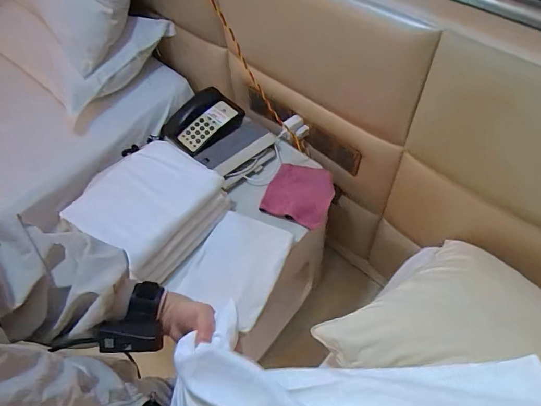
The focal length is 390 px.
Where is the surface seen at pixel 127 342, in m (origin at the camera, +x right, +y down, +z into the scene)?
(-0.159, 0.155, 0.429)

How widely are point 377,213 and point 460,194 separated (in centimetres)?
27.1

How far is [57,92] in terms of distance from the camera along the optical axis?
1.317 m

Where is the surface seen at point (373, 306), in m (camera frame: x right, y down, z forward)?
(0.201, 0.200, 0.748)

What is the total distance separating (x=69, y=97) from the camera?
130.7 cm

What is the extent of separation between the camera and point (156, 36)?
1.235 m

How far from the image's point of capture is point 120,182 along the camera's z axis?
0.931 metres

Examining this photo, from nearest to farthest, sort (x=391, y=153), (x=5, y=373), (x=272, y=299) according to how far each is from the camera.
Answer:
1. (x=5, y=373)
2. (x=391, y=153)
3. (x=272, y=299)

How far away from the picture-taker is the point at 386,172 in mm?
1057

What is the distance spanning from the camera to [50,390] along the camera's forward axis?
272mm

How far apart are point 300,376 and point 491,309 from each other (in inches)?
18.09

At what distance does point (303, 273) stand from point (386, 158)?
471 mm

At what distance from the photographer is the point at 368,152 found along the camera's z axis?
41.06 inches

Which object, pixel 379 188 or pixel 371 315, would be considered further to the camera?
pixel 379 188

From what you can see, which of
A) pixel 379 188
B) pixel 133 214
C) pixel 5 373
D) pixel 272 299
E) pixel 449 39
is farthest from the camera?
pixel 272 299

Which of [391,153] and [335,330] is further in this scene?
[391,153]

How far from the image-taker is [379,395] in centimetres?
38.4

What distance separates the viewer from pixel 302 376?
0.407 meters

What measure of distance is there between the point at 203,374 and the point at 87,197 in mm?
648

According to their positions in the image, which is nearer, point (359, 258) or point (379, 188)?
point (379, 188)

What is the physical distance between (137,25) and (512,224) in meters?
1.196

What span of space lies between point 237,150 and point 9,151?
3.131 ft

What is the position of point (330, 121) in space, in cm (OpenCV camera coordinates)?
(16.4, -22.0, 104.7)
